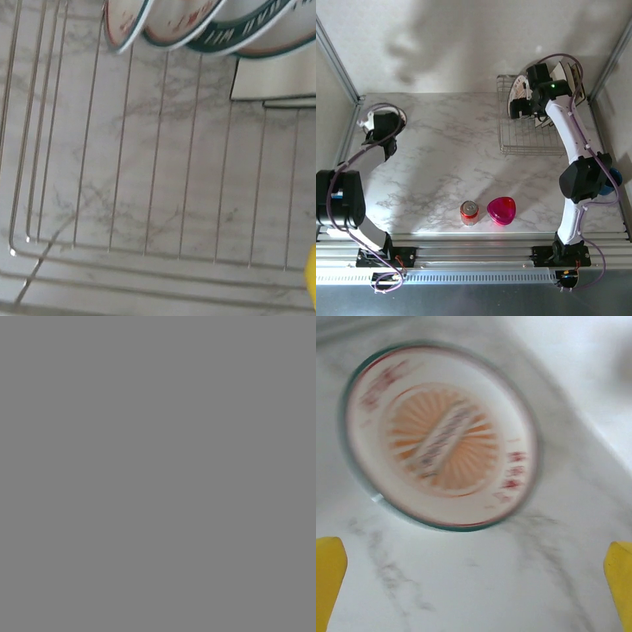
Measured against the claw, the dish rack seen at (x=121, y=178) lies left.
The distance between the camera and the dish rack seen at (x=121, y=178) comes out to 12in.
